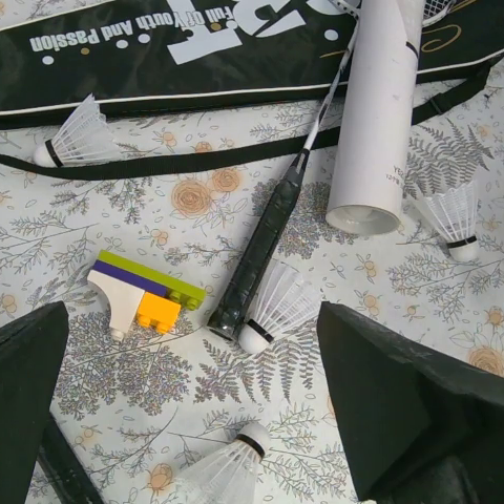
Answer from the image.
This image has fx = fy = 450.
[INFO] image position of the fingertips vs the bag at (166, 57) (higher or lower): Lower.
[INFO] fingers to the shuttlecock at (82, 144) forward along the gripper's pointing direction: 10.1 inches.
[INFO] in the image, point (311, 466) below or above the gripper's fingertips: Below.
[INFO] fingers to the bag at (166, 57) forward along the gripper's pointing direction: 15.1 inches.
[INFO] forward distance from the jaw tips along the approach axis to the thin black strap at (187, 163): 10.9 inches.
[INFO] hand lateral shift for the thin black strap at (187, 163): 0.3 inches left.
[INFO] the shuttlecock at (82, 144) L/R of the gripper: Left.
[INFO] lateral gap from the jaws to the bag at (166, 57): 1.2 inches left.
